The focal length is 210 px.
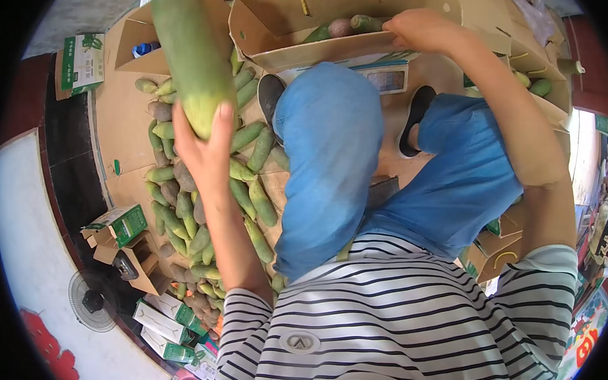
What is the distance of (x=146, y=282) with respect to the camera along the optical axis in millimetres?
885

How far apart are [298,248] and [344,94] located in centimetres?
24.1

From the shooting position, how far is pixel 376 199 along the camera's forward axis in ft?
1.64

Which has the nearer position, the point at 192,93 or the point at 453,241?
the point at 192,93

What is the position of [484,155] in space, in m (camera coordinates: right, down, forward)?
(0.251, -0.048, 0.208)

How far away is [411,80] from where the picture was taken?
1.746ft

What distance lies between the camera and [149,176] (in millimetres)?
768

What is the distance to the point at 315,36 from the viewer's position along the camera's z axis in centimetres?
40.9

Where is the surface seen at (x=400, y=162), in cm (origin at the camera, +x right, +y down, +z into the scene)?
(31.8, -9.2, 64.0)

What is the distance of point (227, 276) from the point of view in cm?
29.5

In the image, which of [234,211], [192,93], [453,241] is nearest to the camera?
[192,93]

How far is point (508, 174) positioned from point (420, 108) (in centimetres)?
38.3

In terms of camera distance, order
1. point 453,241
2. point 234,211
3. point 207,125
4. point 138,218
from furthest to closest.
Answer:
1. point 138,218
2. point 453,241
3. point 234,211
4. point 207,125

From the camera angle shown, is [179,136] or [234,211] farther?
[234,211]

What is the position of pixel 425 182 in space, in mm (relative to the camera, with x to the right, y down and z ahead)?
(218, -13, 333)

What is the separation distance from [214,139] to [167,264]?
3.967 ft

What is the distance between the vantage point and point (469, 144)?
236 mm

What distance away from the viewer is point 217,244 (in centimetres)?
27.0

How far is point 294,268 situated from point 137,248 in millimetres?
1074

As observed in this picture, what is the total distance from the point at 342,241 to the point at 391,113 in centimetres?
47.6

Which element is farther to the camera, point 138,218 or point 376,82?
point 138,218

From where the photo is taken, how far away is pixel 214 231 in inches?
10.15

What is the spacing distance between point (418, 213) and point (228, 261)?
32.5cm
